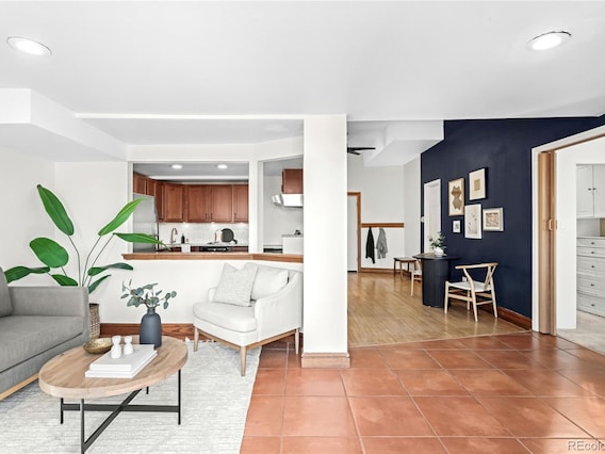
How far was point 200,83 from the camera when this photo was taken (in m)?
2.53

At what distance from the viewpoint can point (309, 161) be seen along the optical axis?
10.7ft

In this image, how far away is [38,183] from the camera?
12.8 feet

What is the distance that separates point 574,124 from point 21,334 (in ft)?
17.5

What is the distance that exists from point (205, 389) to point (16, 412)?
125 cm

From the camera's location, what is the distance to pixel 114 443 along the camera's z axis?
6.70 ft

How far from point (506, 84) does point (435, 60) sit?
2.54 feet

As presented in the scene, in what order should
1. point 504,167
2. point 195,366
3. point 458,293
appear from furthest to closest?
1. point 458,293
2. point 504,167
3. point 195,366

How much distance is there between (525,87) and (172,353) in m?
3.19

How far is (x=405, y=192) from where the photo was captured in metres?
8.82

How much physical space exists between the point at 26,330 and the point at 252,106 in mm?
2464

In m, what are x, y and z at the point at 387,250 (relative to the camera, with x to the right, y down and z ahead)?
(2.12, 0.60, 8.92)

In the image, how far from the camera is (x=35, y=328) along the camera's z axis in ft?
8.67

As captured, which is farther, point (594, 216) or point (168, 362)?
point (594, 216)

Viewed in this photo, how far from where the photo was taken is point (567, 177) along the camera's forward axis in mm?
4178

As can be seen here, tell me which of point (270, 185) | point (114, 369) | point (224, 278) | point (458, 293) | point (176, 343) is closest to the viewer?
point (114, 369)

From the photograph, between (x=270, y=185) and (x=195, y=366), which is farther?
(x=270, y=185)

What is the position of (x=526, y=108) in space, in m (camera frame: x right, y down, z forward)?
(1.97, -1.05, 3.15)

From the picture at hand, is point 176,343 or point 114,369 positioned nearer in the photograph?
point 114,369

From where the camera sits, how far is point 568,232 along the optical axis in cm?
421

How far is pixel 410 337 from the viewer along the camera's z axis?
3981 millimetres

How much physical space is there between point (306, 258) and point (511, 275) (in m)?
2.99

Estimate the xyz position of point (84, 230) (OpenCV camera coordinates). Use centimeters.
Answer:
(-265, 4, 424)
